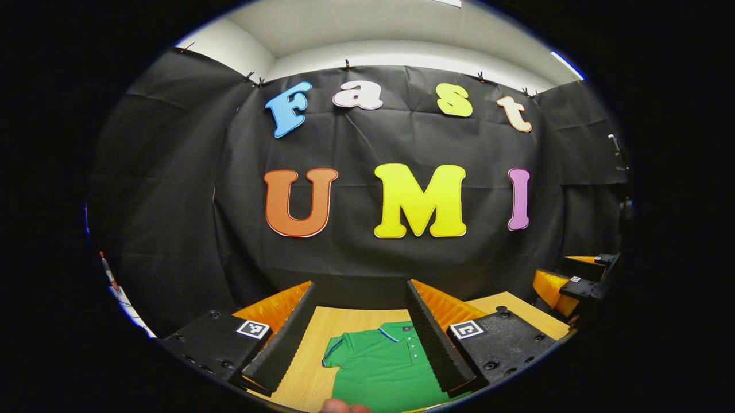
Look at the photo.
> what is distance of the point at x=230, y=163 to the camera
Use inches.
24.6 inches.
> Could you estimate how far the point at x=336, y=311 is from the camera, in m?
0.567 metres.
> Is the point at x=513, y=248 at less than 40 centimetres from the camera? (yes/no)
No.
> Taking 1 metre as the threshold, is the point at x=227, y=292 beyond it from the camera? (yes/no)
No.
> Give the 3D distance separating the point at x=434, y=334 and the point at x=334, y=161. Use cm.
67.4 centimetres.
